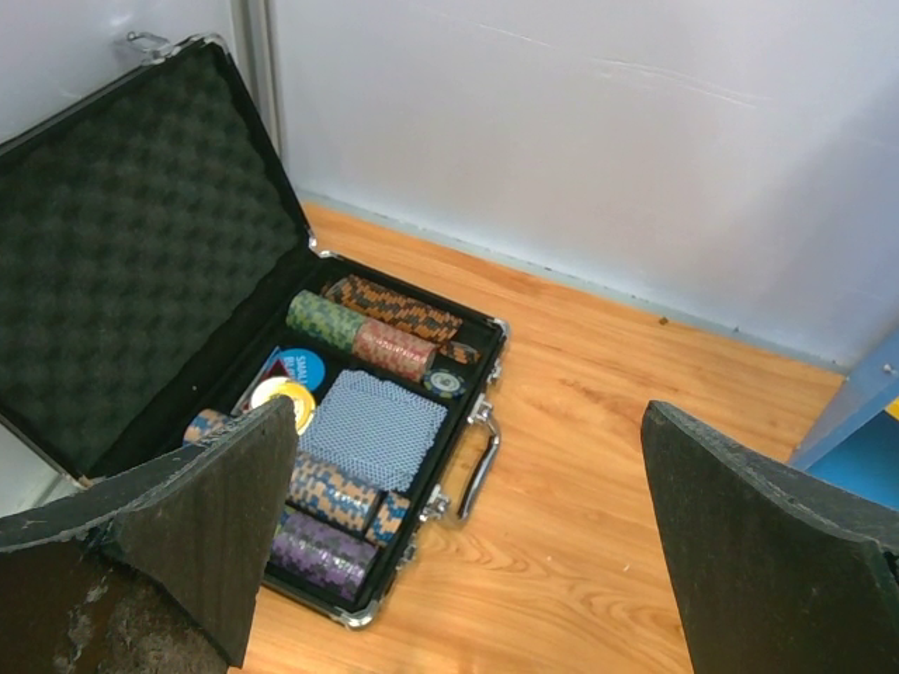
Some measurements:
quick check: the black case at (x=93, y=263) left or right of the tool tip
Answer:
Left
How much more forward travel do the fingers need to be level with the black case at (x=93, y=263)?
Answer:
22.2 cm
